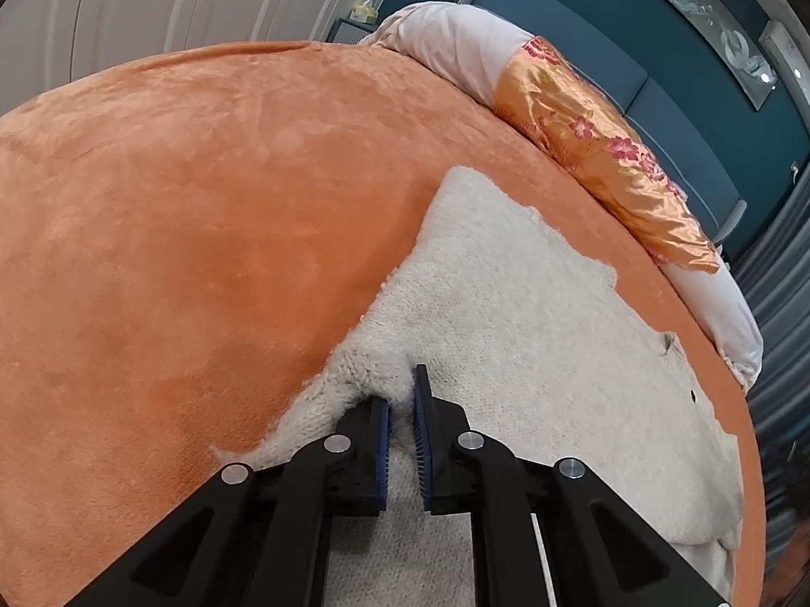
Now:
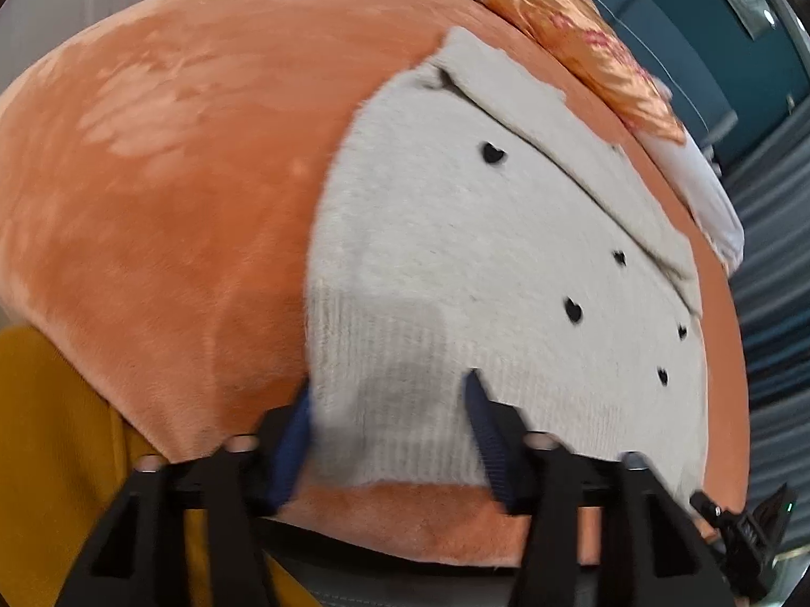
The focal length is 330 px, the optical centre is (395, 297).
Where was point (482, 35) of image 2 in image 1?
[494, 166]
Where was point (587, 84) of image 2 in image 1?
[612, 210]
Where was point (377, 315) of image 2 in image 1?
out of view
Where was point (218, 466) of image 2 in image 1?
on the gripper
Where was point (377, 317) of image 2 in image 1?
out of view
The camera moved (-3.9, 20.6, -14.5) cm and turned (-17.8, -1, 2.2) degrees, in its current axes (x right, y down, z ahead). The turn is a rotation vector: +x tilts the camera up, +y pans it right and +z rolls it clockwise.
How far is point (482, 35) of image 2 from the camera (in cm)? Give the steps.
Same point in image 1: (494, 166)
Lens distortion: too large to triangulate
Depth by eye ≈ 43.4 cm
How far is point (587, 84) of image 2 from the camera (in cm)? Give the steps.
Same point in image 1: (612, 210)
Lens distortion: too large to triangulate
Depth by eye ≈ 68.6 cm
